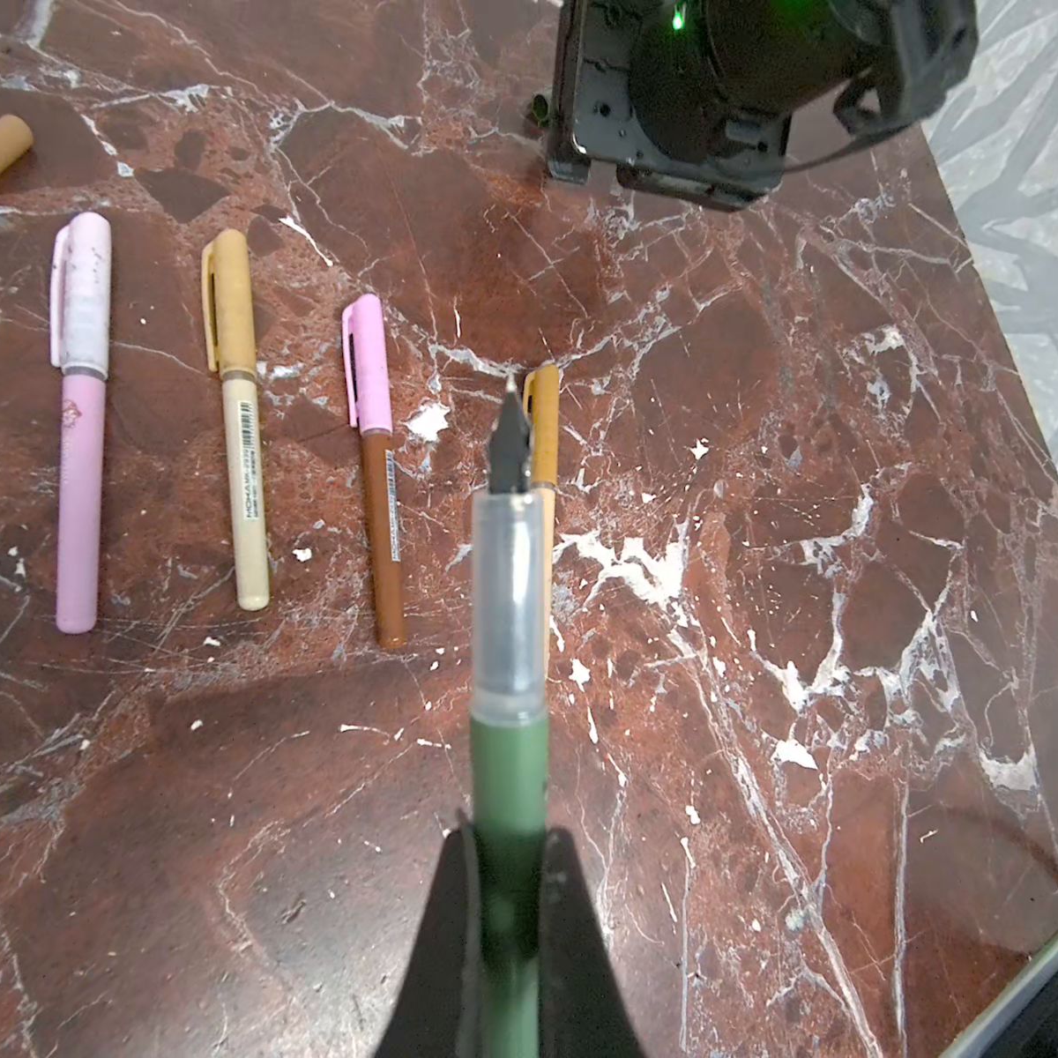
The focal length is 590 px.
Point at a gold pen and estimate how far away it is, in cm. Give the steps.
Position in the image: (226, 270)
Endpoints: (222, 232), (252, 609)
Size in pixels = sqrt((252 - 222)^2 + (609 - 232)^2) = 378 px
True size ≈ 13.8 cm
Distance = focal length * true size / size in pixels = 590 * 13.8 / 378 = 21.5 cm
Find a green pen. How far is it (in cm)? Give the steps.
Position in the image: (508, 516)
Endpoints: (471, 718), (547, 718)
Size in pixels = 547 - 471 = 76 px
True size ≈ 1.1 cm
Distance = focal length * true size / size in pixels = 590 * 1.1 / 76 = 8.5 cm
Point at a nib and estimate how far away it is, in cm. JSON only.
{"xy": [508, 450], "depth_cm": 8.4}
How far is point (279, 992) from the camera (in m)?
0.190
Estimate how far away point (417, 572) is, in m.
0.245
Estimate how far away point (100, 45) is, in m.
0.243
